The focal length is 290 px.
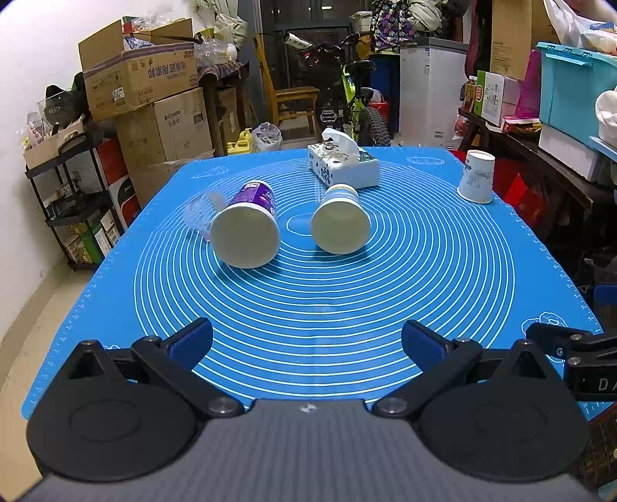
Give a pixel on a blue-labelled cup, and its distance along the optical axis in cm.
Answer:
[341, 222], 32.1 cm

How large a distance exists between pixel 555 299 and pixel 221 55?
1.610 metres

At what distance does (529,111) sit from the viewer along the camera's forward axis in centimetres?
69.4

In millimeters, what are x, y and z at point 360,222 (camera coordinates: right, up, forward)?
(58, 35, 319)

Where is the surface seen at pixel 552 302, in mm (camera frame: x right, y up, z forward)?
(287, -58, 246)

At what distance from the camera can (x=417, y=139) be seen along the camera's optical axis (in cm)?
157.4

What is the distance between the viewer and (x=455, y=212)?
40.2cm

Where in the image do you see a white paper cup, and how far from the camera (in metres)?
(476, 182), 0.410 metres

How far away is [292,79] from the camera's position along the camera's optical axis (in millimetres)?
2709

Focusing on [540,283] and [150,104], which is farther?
[150,104]

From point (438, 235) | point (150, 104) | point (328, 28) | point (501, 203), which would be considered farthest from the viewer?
point (328, 28)

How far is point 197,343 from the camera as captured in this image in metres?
0.120

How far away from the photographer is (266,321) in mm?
273

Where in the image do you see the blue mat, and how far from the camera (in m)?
(328, 301), 0.288 m

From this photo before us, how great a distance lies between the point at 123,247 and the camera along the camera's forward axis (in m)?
0.393

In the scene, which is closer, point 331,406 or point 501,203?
point 331,406

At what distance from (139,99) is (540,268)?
3.803 feet

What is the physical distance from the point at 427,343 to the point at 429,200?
380mm

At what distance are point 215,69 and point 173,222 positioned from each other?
3.598 ft

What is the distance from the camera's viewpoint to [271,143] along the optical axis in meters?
1.807

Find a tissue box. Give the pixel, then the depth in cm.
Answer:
[343,168], 44.5 cm

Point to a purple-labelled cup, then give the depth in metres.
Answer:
[247, 228], 0.307 metres
